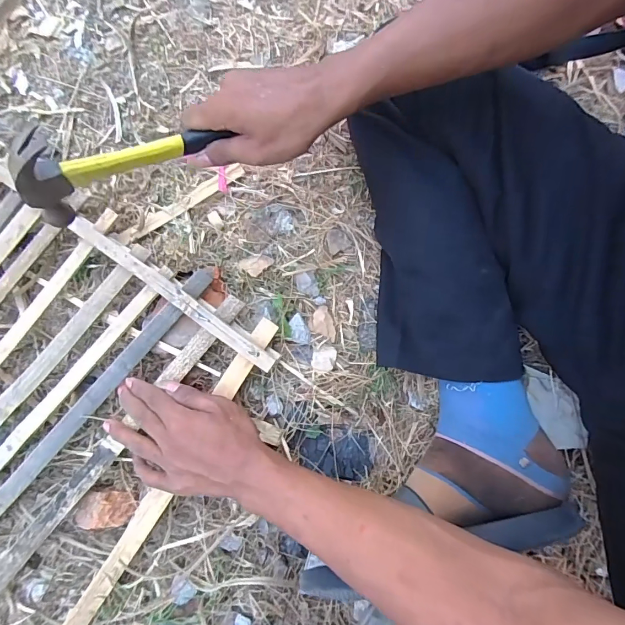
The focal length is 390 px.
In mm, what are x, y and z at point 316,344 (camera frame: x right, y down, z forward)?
(5, 35, 430)

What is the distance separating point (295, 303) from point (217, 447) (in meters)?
0.17

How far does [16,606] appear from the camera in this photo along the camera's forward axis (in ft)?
1.26

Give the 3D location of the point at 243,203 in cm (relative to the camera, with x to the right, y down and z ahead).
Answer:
(-8.1, -12.8, 46.5)

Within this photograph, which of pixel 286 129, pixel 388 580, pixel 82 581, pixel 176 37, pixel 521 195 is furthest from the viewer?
pixel 176 37

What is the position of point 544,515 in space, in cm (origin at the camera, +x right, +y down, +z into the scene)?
(20.5, 17.8, 34.7)

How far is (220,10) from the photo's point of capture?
51.7 centimetres

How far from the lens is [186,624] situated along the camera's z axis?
380 millimetres

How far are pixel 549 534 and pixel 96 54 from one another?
0.74 meters

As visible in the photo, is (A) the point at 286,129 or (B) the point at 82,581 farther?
(B) the point at 82,581

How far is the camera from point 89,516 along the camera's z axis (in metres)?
0.39

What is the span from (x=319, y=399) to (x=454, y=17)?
338mm

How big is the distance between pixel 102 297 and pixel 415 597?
15.22 inches

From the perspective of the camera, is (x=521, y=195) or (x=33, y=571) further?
(x=33, y=571)

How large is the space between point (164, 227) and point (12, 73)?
0.30 m

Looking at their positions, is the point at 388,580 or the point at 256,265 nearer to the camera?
the point at 388,580

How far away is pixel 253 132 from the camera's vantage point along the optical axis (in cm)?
30.9

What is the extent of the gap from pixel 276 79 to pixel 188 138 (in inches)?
3.40

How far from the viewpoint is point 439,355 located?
38.8 cm

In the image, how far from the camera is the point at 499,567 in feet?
0.78

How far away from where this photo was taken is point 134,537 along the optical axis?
0.38 metres

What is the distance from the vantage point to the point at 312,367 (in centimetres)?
42.6

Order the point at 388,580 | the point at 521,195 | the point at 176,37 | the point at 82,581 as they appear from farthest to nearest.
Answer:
the point at 176,37, the point at 82,581, the point at 521,195, the point at 388,580
